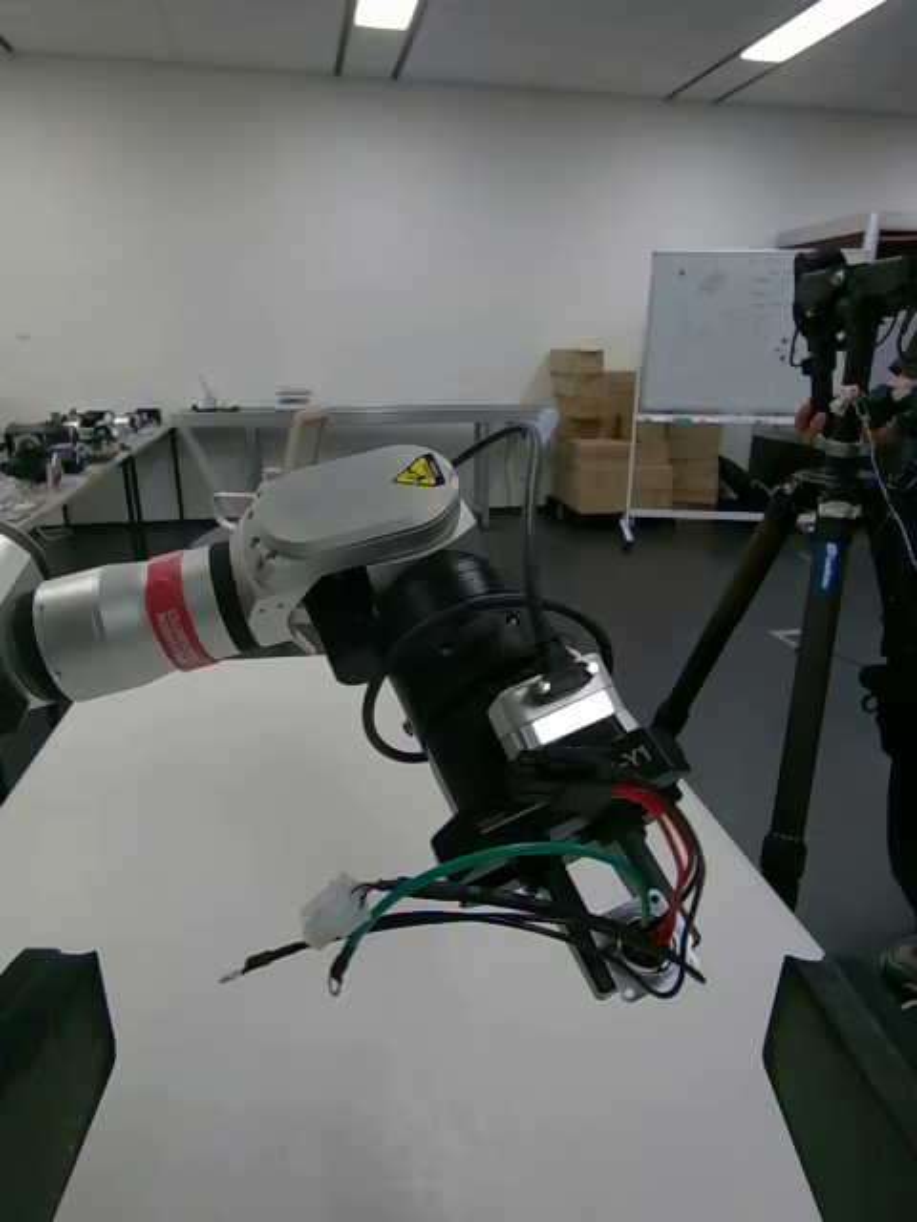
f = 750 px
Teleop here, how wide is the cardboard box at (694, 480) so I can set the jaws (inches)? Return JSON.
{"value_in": 11.3}
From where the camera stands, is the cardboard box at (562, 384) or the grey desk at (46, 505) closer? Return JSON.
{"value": "grey desk"}
